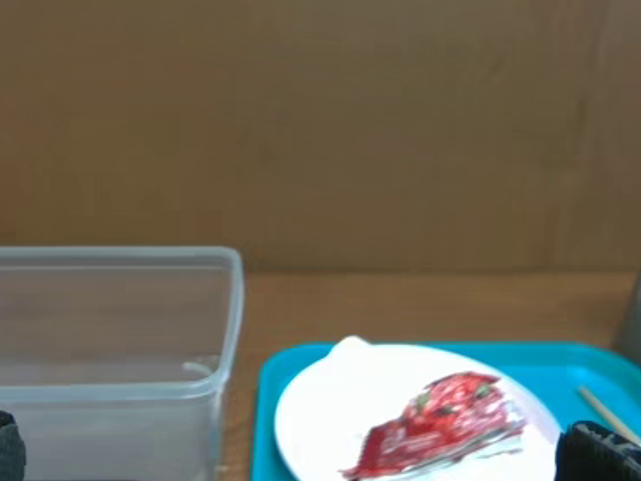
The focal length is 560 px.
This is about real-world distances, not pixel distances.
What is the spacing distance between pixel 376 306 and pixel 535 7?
0.331 m

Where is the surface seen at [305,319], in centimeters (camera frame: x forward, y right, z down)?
(54.6, -1.5, 7.7)

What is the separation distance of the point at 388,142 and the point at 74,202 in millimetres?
351

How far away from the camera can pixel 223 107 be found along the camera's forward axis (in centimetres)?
57.6

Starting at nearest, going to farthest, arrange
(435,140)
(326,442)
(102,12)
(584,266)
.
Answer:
(326,442) < (102,12) < (435,140) < (584,266)

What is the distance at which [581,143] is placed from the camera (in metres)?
0.613

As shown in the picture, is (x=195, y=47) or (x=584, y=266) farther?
(x=584, y=266)

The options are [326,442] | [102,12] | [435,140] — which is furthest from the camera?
[435,140]

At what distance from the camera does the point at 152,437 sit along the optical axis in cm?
28.9

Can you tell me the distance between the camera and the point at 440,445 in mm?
339

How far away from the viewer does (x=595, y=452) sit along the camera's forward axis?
0.286 ft

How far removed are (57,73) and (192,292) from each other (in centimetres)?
29.1

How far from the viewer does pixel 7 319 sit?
442 mm

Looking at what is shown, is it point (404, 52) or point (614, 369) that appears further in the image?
point (404, 52)

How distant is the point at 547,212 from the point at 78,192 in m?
0.524

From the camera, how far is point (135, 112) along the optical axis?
0.574 metres

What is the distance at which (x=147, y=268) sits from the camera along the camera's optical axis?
432 millimetres

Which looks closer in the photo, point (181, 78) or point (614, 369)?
point (614, 369)

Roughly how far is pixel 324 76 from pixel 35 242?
378mm

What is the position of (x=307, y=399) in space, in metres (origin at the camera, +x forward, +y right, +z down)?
(0.399, -0.010, 0.113)

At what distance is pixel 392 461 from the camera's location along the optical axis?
1.051 ft

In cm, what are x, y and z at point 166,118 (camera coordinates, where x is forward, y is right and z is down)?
(57.8, -16.1, -12.7)

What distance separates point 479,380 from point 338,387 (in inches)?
3.97
